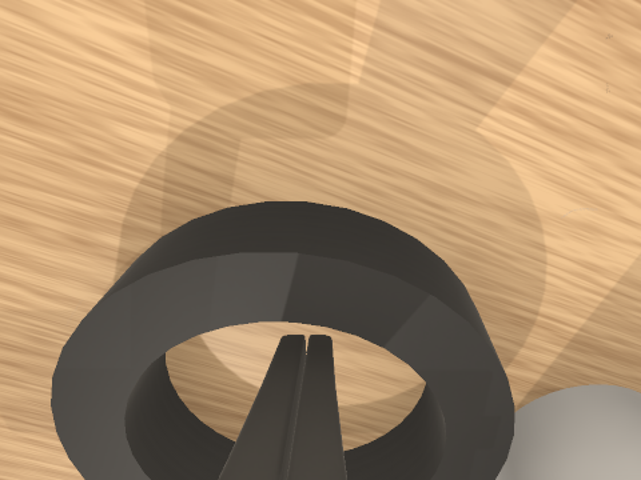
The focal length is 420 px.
Question: Camera-to-pixel (371, 48) range (inches)? Format: JSON
Answer: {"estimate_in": 3.2}

Question: Which object, pixel (154, 384) or pixel (70, 52), has more distance to the camera? Format: JSON
Answer: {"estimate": "pixel (154, 384)"}

Question: In this picture, how far from the camera is pixel (541, 0) (inches)? Format: JSON
Answer: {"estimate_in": 2.9}

Question: what's the real distance pixel (541, 0) to pixel (7, 204)
Report lengths in inches. Format: JSON
Answer: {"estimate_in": 4.8}

Question: which one closer to camera, pixel (2, 176) or pixel (337, 8)? Format: JSON
Answer: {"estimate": "pixel (337, 8)"}

Question: Distance of pixel (7, 204) from the lens (inches)? Format: JSON
Answer: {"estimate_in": 4.0}

